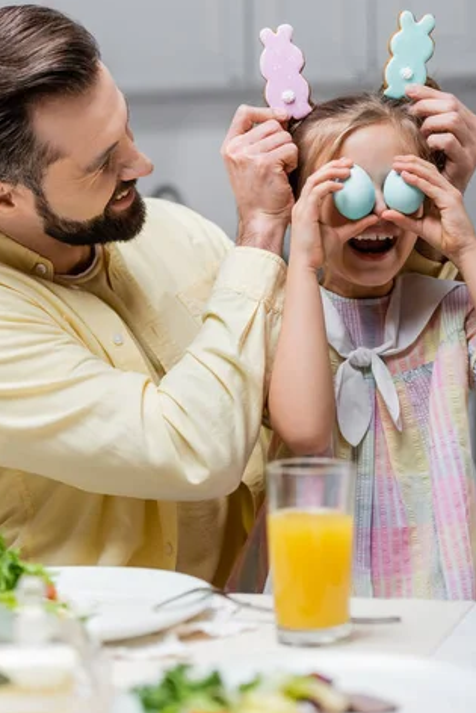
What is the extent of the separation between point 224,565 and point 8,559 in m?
0.71

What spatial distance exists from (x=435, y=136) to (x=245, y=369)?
0.37 metres

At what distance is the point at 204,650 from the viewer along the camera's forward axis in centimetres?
102

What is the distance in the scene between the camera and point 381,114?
5.19 ft

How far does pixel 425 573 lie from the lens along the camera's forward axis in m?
1.53

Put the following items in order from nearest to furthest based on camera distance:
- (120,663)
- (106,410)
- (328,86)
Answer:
(120,663)
(106,410)
(328,86)

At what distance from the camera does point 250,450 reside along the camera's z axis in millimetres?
1461

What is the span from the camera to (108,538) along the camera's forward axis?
157 cm

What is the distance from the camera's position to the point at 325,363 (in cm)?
148

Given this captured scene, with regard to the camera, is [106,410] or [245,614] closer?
[245,614]

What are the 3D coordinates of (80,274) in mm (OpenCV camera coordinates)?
(-207, -108, 1680)

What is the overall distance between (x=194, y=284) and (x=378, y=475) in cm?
39

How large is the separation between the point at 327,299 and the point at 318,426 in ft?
0.79

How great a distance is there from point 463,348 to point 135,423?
44cm

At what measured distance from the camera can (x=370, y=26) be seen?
3205 mm

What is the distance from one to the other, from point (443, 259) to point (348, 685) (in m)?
0.97

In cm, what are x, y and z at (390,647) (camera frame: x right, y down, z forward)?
(12, 23, 102)

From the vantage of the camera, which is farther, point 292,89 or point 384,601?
point 292,89

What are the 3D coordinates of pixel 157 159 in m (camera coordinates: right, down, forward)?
(-0.21, -0.52, 3.39)

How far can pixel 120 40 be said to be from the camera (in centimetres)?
340

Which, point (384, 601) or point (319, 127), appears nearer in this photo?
point (384, 601)

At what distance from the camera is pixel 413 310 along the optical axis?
1635mm

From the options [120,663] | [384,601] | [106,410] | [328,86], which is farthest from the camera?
[328,86]
